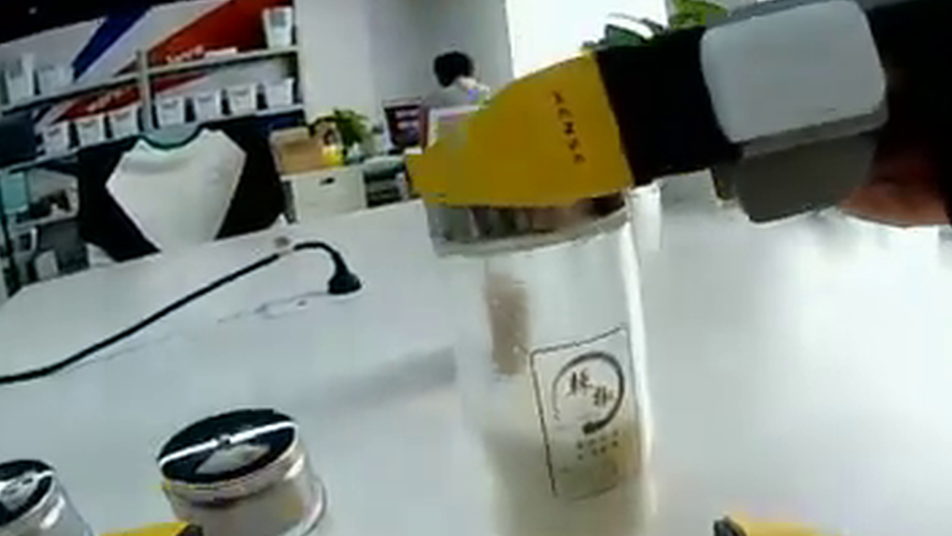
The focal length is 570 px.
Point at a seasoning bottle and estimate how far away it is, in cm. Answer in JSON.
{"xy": [544, 309], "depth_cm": 13.0}
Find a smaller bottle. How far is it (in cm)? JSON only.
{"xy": [239, 475], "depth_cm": 12.9}
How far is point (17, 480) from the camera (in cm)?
11.9
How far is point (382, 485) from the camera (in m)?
0.26
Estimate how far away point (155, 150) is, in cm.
109.8
